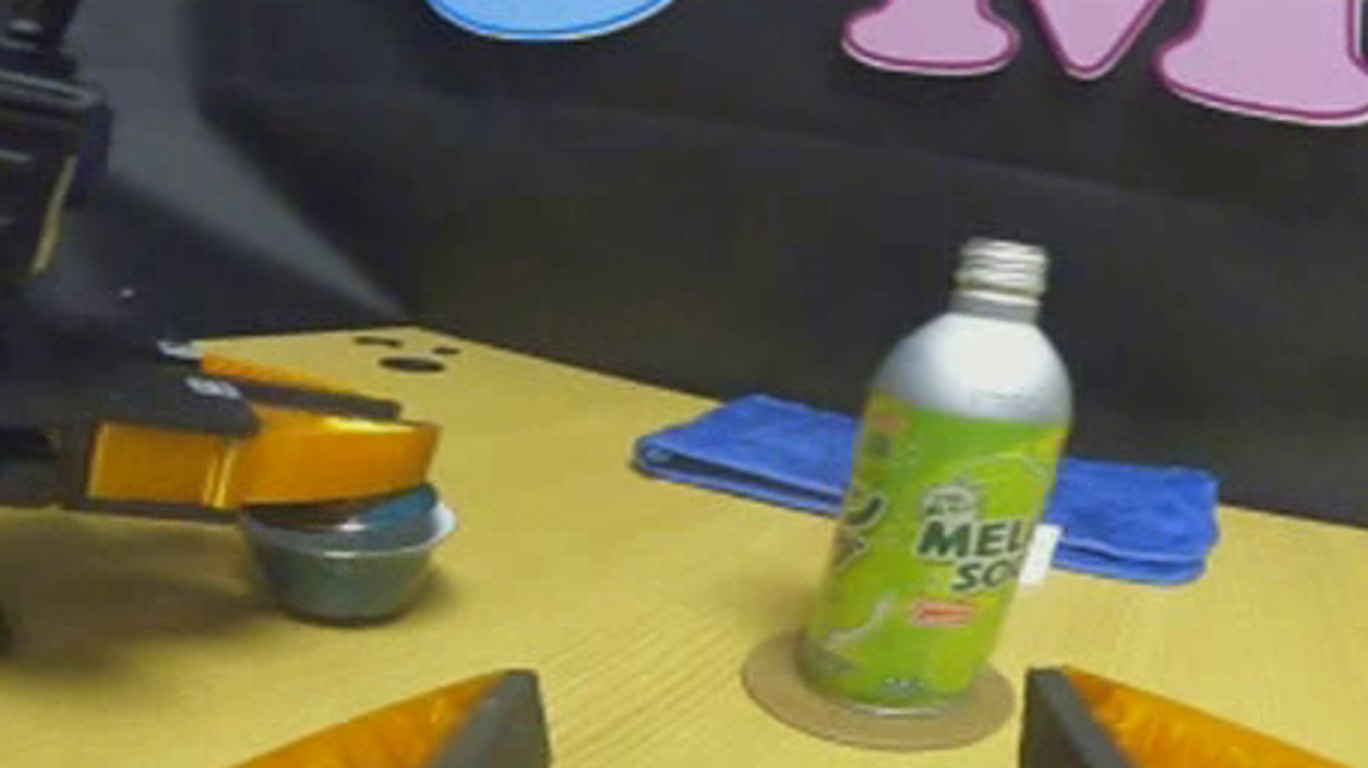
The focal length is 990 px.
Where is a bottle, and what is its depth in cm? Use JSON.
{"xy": [961, 409], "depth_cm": 29.2}
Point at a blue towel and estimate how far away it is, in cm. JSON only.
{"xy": [1132, 514], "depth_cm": 54.1}
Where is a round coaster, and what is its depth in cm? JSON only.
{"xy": [880, 730], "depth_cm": 30.6}
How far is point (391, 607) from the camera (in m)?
0.337
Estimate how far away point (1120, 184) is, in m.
0.614
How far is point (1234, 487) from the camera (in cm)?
64.0
